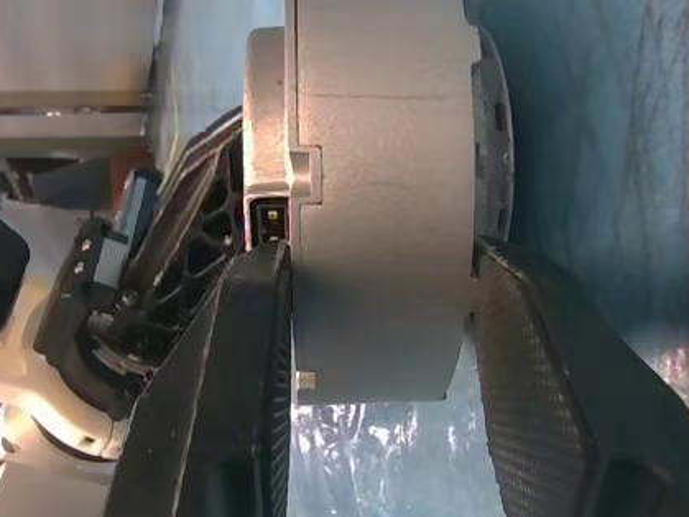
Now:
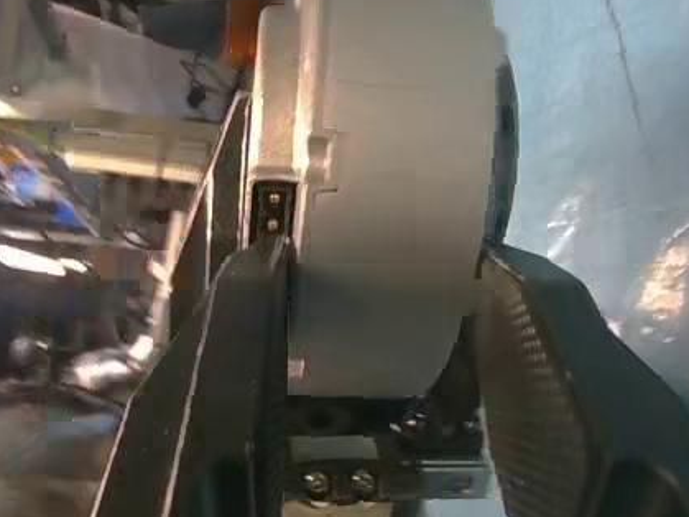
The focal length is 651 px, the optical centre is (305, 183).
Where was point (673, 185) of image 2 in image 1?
hidden
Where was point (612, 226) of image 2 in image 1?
hidden
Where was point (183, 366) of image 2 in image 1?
on the gripper
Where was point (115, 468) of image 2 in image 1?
on the gripper
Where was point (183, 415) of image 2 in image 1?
on the gripper
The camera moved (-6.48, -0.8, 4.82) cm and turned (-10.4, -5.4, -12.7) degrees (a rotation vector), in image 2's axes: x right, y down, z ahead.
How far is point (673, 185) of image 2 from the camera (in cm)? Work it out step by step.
In image 1: hidden, so can't triangulate
Depth by eye ~ 16.7 cm
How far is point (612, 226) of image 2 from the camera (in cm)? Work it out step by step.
In image 1: hidden, so can't triangulate
Depth by eye ~ 18.8 cm
